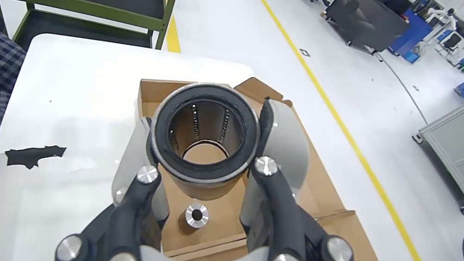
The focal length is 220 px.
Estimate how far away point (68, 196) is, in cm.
34.4
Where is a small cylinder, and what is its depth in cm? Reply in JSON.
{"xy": [194, 218], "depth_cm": 34.8}
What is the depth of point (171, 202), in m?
0.394
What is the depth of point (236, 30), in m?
2.055
